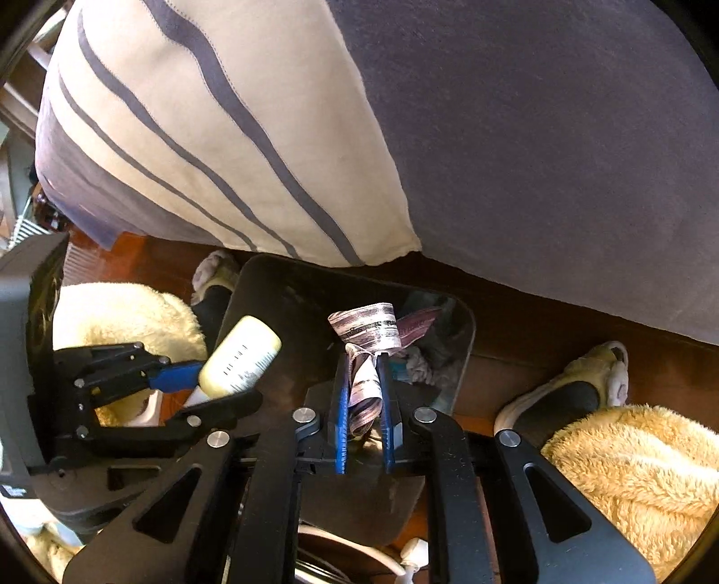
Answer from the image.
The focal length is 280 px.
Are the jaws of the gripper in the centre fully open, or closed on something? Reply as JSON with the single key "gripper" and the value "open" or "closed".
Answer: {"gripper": "closed"}
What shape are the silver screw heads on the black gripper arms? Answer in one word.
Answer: Round
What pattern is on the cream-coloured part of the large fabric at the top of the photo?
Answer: It has dark, curving stripes of different widths.
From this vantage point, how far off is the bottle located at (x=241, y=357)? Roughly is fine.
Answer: Estimated at 6 inches.
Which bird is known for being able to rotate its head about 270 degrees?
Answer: The owl can rotate its head about 270 degrees.
